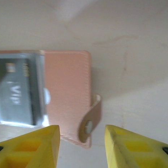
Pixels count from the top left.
Can you confirm the jaws are lined up with the snap strap @ (92,119) to within 1.4 cm?
A. Yes B. No
Answer: B
How much does the wrist need to advance for the fingertips to be even with the VIP card @ (14,91)?
A. 14 cm B. 23 cm C. 8 cm D. 5 cm
Answer: C
How far sideways must you move the gripper to be aligned with the VIP card @ (14,91)?
A. left 8 cm B. right 8 cm
Answer: A
Tell me whether the jaws would still fall short of the snap strap @ (92,119) once pushed 2.1 cm along their axis.
A. No B. Yes
Answer: B
